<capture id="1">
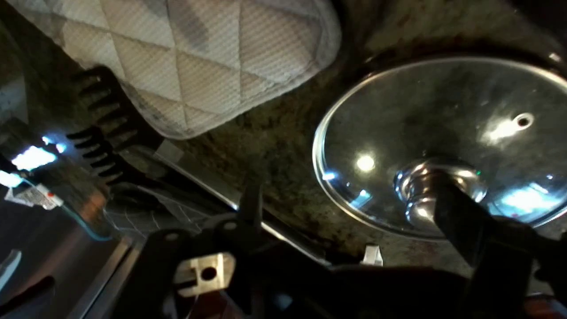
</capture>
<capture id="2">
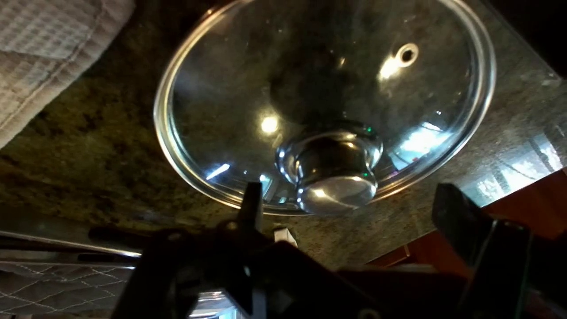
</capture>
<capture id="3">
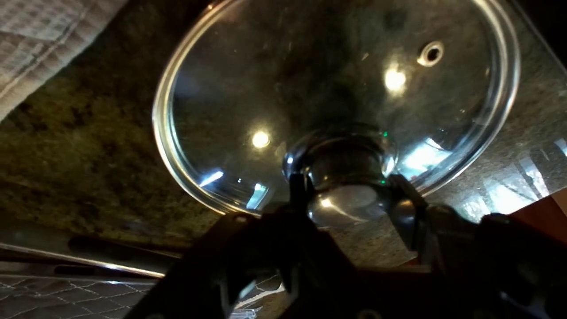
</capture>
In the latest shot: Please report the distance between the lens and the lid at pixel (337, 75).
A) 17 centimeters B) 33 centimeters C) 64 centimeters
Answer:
A
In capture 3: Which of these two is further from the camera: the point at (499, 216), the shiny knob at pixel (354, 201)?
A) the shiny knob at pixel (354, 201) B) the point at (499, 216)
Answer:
A
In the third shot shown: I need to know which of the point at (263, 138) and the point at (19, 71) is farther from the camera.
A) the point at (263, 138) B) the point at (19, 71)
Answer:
A
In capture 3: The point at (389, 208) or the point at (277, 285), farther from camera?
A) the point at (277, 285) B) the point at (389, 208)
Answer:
A
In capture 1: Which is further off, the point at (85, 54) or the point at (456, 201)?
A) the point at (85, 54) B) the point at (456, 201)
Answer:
A
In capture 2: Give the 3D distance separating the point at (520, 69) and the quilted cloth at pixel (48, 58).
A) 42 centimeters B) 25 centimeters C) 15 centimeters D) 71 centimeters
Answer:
B
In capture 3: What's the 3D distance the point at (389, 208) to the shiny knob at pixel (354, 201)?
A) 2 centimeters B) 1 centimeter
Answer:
A
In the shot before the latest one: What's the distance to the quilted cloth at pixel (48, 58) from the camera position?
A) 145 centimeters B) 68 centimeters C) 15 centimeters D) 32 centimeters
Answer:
C
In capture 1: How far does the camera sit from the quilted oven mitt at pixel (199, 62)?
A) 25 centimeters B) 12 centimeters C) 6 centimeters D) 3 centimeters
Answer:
A
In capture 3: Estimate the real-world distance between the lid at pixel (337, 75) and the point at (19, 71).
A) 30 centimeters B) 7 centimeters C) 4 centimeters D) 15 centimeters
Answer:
D
